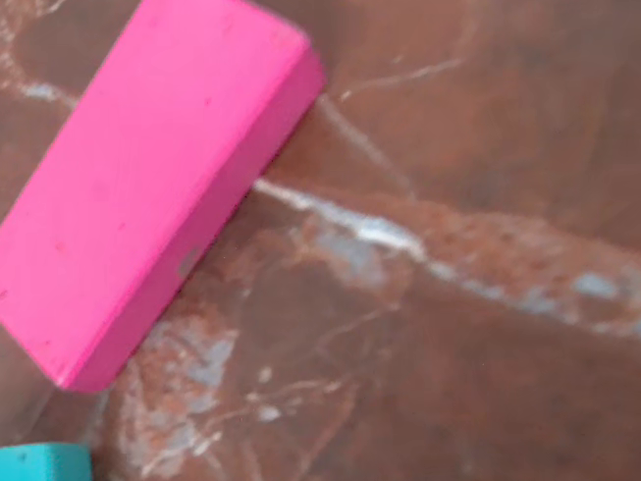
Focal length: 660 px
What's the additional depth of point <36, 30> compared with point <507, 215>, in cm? 2.7 centimetres
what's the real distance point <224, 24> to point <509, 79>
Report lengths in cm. 4.0 centimetres
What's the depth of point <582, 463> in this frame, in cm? 9.7 centimetres
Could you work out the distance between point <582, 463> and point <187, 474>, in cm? 5.1 centimetres
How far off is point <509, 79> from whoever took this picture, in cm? 11.1 centimetres
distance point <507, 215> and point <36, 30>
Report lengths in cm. 9.3 centimetres
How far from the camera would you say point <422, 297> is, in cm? 10.5 centimetres
